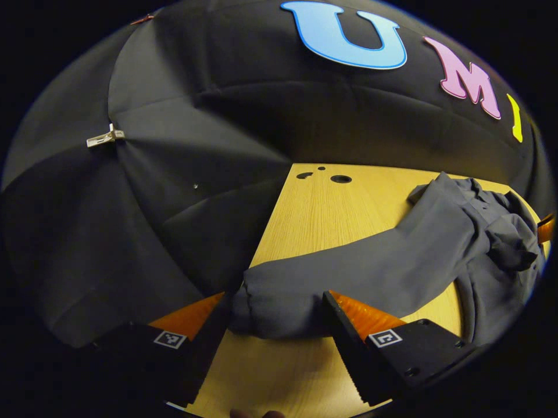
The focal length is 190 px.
* **viewer distance to point (x=350, y=267):** 0.199 m
* **the pale wood-grain table seen at (x=322, y=215) rearward offset from the long grey sleeve seen at (x=369, y=273):** 0.147 m
* **point (x=238, y=218) camera range:** 0.560 m
* **depth to point (x=391, y=320):** 0.075 m
